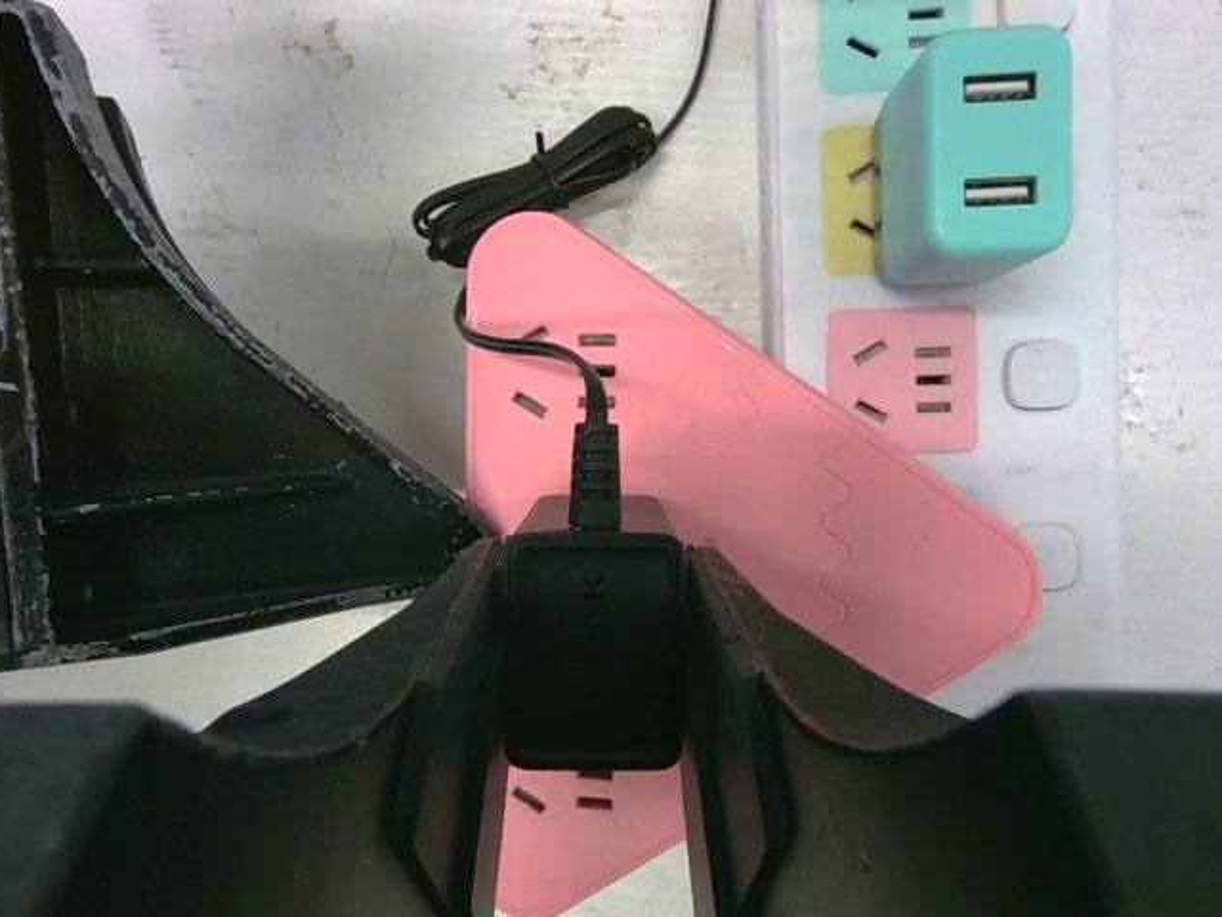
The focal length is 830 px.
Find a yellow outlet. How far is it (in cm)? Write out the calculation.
Position in the image: (848, 142)
Edges: (847, 129), (853, 274)
Span in the image = sqrt((853 - 847)^2 + (274 - 129)^2) = 145 px
Physical span: about 3.3 cm
Depth = focal length * physical span / span in the image = 830 * 3.3 / 145 = 18.9 cm
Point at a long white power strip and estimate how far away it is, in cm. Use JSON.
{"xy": [1039, 469], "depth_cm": 18.9}
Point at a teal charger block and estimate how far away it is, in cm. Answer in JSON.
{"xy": [970, 134], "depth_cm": 14.4}
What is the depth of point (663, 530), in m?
0.140
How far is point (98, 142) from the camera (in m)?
0.123
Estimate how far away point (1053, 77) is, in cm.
14.1
